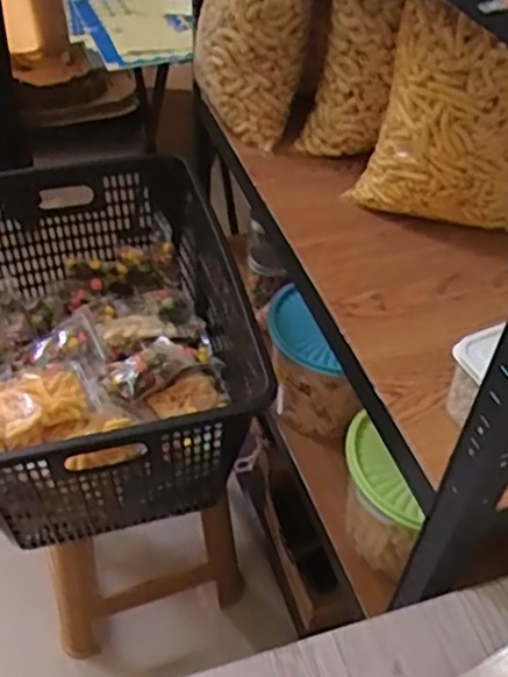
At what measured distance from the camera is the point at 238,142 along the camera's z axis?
1.11 meters

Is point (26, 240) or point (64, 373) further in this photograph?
point (26, 240)

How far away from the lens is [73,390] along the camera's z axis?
0.94 meters

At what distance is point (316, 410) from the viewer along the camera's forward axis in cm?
113.0

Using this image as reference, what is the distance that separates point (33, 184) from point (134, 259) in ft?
0.69

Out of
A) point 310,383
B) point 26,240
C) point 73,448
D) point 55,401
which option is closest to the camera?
point 73,448

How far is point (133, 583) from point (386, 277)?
2.549ft

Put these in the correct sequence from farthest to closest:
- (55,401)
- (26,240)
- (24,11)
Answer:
(24,11) → (26,240) → (55,401)

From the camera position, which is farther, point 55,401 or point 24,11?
point 24,11

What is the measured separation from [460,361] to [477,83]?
341 mm

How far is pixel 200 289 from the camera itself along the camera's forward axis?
142.2cm

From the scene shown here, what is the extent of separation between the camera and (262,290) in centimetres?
135.7

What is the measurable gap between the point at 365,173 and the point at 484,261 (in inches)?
7.97

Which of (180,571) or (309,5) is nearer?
(309,5)

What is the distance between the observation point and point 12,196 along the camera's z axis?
1183 millimetres

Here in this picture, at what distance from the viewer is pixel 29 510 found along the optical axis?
3.049 ft

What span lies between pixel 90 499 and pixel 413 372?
0.45m

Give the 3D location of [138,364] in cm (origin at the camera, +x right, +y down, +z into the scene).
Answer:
(-16.1, 3.6, 100.0)

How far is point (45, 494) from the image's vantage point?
90.5 cm

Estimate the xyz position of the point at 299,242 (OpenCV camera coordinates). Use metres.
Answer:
(0.060, -0.128, 0.953)

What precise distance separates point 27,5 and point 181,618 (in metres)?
2.04

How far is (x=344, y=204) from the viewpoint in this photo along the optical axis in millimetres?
1021

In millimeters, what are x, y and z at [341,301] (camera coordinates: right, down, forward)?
(107, -45, 875)
